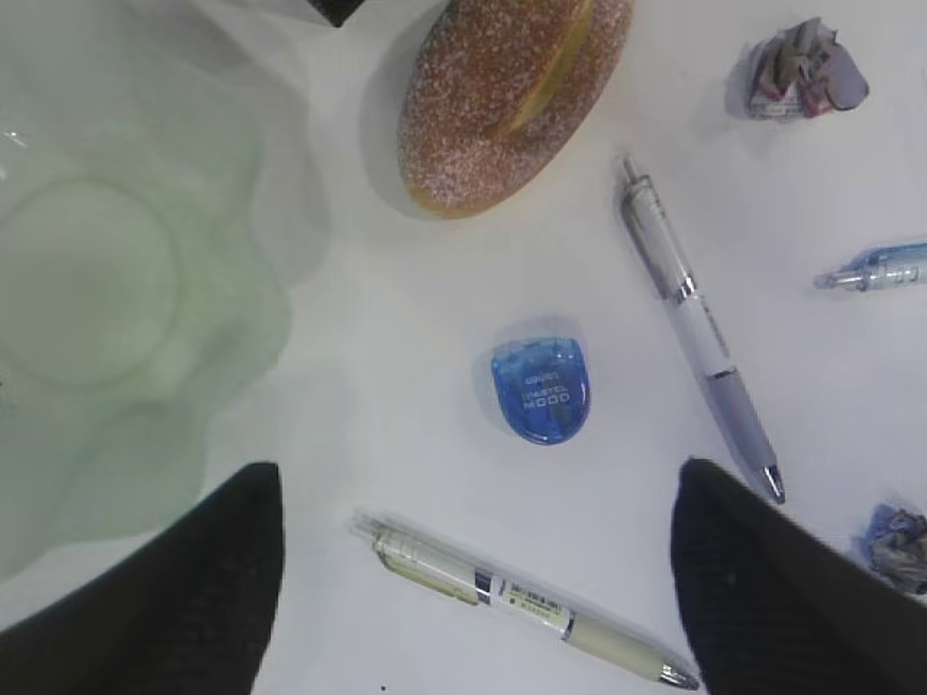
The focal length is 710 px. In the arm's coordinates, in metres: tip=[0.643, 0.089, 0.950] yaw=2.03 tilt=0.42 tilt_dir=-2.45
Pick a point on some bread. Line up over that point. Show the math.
Bread: at (512, 102)
Going straight down, the gripper lands at: (514, 423)
Offset right in the image ≈ 0.000 m
Offset up in the image ≈ 0.111 m
Image right, in the arm's axes = (cos(yaw), sin(yaw)) = (cos(2.03), sin(2.03)) = (-0.443, 0.896)
Image up, in the arm's axes = (-sin(yaw), cos(yaw)) = (-0.896, -0.443)
Move = offset right * image right + offset up * image up = 0.000 * (-0.443, 0.896) + 0.111 * (-0.896, -0.443) = (-0.099, -0.049) m
Target = tip + move = (0.643, 0.089) + (-0.099, -0.049) = (0.544, 0.040) m
Distance to move = sqrt((-0.099)^2 + (-0.049)^2) = 0.110 m
Lined up to begin with (within 0.02 m)? 0.110 >= 0.02, so no
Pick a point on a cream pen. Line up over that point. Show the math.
Cream pen: at (523, 600)
Going straight down, the gripper lands at: (514, 423)
Offset right in the image ≈ 0.003 m
Offset up in the image ≈ -0.070 m
Image right, in the arm's axes = (cos(yaw), sin(yaw)) = (cos(2.03), sin(2.03)) = (-0.443, 0.896)
Image up, in the arm's axes = (-sin(yaw), cos(yaw)) = (-0.896, -0.443)
Move = offset right * image right + offset up * image up = 0.003 * (-0.443, 0.896) + (-0.070) * (-0.896, -0.443) = (0.061, 0.034) m
Target = tip + move = (0.643, 0.089) + (0.061, 0.034) = (0.704, 0.123) m
Distance to move = sqrt(0.061^2 + 0.034^2) = 0.070 m
Lined up to begin with (within 0.02 m)? 0.070 >= 0.02, so no
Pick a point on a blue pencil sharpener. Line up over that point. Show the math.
Blue pencil sharpener: at (540, 390)
Going straight down, the gripper lands at: (514, 423)
Offset right in the image ≈ 0.010 m
Offset up in the image ≈ 0.013 m
Image right, in the arm's axes = (cos(yaw), sin(yaw)) = (cos(2.03), sin(2.03)) = (-0.443, 0.896)
Image up, in the arm's axes = (-sin(yaw), cos(yaw)) = (-0.896, -0.443)
Move = offset right * image right + offset up * image up = 0.010 * (-0.443, 0.896) + 0.013 * (-0.896, -0.443) = (-0.016, 0.003) m
Target = tip + move = (0.643, 0.089) + (-0.016, 0.003) = (0.627, 0.092) m
Distance to move = sqrt((-0.016)^2 + 0.003^2) = 0.016 m
Lined up to begin with (within 0.02 m)? 0.016 < 0.02, so yes
